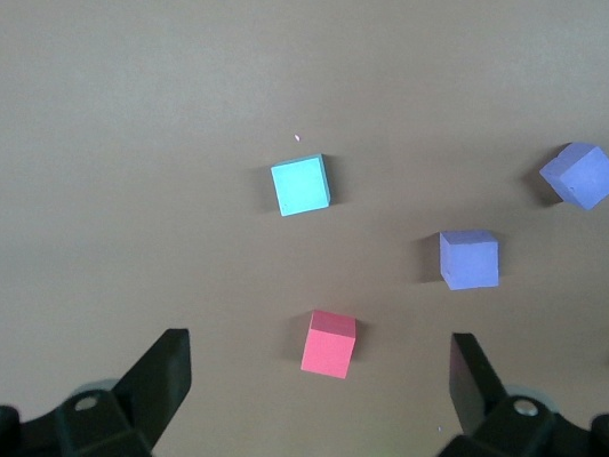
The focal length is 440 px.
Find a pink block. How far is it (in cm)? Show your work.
Location: (330, 336)
Edge pixels: (323, 373), (336, 314)
Span in pixels = √((336 - 323)² + (373 - 314)²) = 60 px
Real span ≈ 7.9 cm
Depth = focal length · real span / span in pixels = 440 · 7.9 / 60 = 57.9 cm
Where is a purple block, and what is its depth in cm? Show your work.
Location: (467, 251)
Edge pixels: (468, 231), (470, 288)
Span in pixels = √((470 - 468)² + (288 - 231)²) = 57 px
Real span ≈ 7.5 cm
Depth = focal length · real span / span in pixels = 440 · 7.5 / 57 = 57.9 cm
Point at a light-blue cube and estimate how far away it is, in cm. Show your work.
Location: (582, 176)
Edge pixels: (562, 151), (602, 199)
Span in pixels = √((602 - 562)² + (199 - 151)²) = 62 px
Real span ≈ 7.9 cm
Depth = focal length · real span / span in pixels = 440 · 7.9 / 62 = 56.1 cm
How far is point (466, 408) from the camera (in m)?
0.131
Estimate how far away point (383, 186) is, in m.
0.597
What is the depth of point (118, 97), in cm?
56.8
